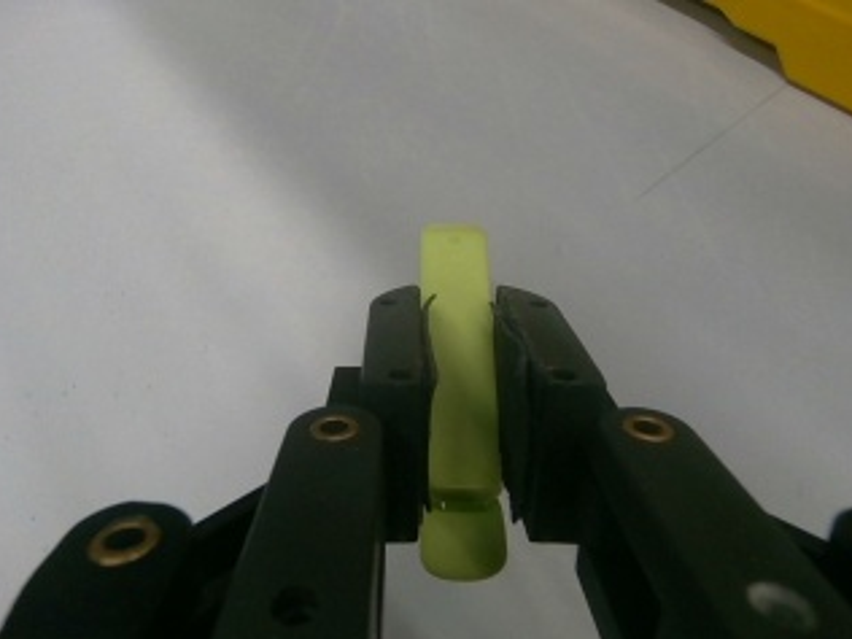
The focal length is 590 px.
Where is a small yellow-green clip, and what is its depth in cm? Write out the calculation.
Pixel: (459, 354)
Endpoints: (462, 227), (462, 581)
Span in the image = 581 - 227 = 354 px
Physical span ~ 6.3 cm
Distance = focal length * physical span / span in the image = 590 * 6.3 / 354 = 10.5 cm
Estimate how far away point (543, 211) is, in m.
0.167
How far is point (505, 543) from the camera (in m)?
0.090
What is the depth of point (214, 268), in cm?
16.1
